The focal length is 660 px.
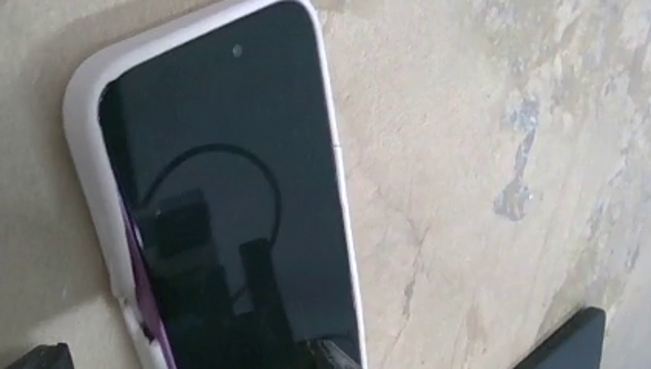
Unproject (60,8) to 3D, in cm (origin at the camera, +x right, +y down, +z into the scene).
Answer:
(-5.6, -3.7, 13.6)

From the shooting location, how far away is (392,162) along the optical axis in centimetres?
23.9

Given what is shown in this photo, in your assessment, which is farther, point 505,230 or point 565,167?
point 565,167

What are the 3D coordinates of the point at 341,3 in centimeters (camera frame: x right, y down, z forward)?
(0.4, -5.3, 20.4)

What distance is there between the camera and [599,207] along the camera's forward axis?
0.408 meters

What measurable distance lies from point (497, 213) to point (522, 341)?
92mm

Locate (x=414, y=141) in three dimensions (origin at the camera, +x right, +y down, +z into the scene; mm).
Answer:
(30, -15, 247)

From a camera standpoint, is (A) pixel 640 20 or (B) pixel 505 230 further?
(A) pixel 640 20

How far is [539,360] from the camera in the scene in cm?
36.9

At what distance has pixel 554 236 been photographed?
36.6 centimetres

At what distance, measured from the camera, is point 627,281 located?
47.7 cm

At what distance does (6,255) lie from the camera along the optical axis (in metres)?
0.134

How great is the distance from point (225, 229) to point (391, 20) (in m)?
0.097

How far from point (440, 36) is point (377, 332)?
0.359 ft

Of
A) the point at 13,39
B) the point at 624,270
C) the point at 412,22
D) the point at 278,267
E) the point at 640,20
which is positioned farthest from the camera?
the point at 624,270

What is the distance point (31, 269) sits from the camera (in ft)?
0.456

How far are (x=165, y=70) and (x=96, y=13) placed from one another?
1.9 centimetres

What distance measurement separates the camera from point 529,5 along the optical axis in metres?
0.293

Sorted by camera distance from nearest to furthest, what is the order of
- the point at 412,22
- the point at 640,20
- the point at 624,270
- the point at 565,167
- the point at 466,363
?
1. the point at 412,22
2. the point at 466,363
3. the point at 565,167
4. the point at 640,20
5. the point at 624,270

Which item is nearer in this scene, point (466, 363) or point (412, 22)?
point (412, 22)

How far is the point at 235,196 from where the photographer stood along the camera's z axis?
0.550 ft

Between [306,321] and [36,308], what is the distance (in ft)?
0.275

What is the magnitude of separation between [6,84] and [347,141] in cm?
11.4
